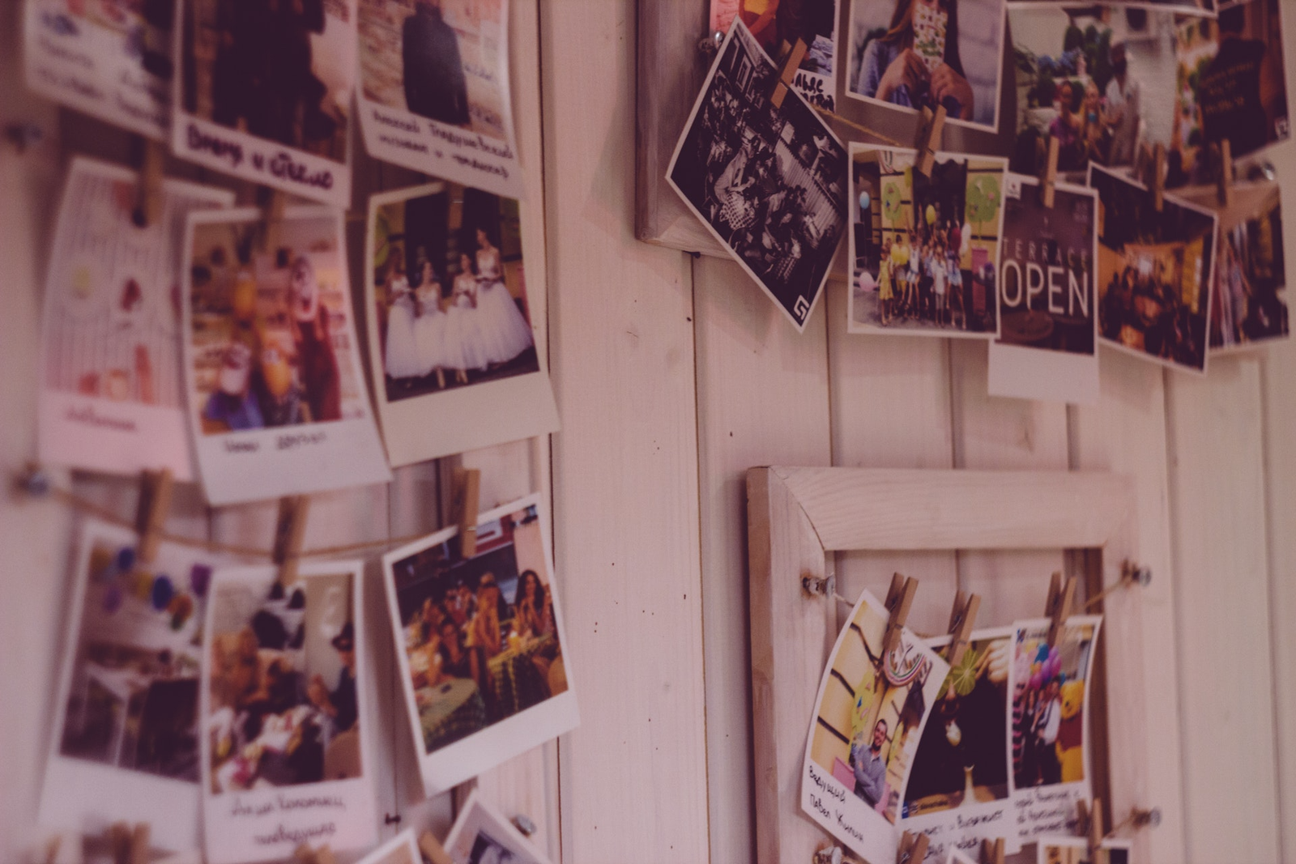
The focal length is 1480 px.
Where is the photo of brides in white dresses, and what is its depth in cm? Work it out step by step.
Pixel: (449, 291)
Edge pixels: (449, 183), (451, 388)
Size in the image = sqrt((451 - 449)**2 + (388 - 183)**2) = 205 px
Physical size ~ 8.0 cm
Distance = focal length * physical size / size in the image = 1480 * 8.0 / 205 = 57.8 cm
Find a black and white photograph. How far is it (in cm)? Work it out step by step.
Pixel: (762, 177)
Edge pixels: (721, 48), (803, 328)
Size in the image = sqrt((803 - 721)**2 + (328 - 48)**2) = 292 px
Physical size ~ 13.0 cm
Distance = focal length * physical size / size in the image = 1480 * 13.0 / 292 = 65.9 cm
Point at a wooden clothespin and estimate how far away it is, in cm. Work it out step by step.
Pixel: (152, 511)
Edge pixels: (146, 563), (159, 470)
Size in the image = sqrt((159 - 146)**2 + (563 - 470)**2) = 94 px
Physical size ~ 3.1 cm
Distance = focal length * physical size / size in the image = 1480 * 3.1 / 94 = 48.8 cm
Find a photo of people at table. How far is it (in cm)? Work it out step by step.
Pixel: (479, 628)
Edge pixels: (457, 740), (500, 517)
Size in the image = sqrt((500 - 457)**2 + (740 - 517)**2) = 227 px
Physical size ~ 8.9 cm
Distance = focal length * physical size / size in the image = 1480 * 8.9 / 227 = 58.0 cm
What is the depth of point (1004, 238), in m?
0.75
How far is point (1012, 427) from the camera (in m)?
0.78
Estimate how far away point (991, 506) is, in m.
0.74
